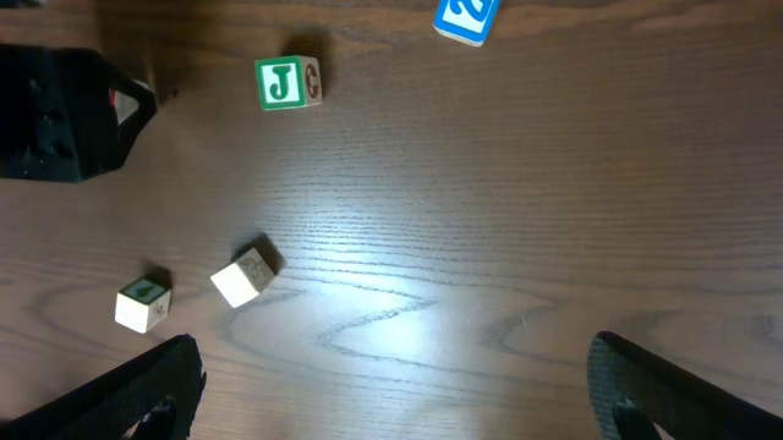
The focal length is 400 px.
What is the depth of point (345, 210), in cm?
29.3
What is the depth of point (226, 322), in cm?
35.1
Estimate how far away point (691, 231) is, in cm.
25.2
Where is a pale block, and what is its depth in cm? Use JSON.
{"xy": [144, 295], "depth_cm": 33.0}
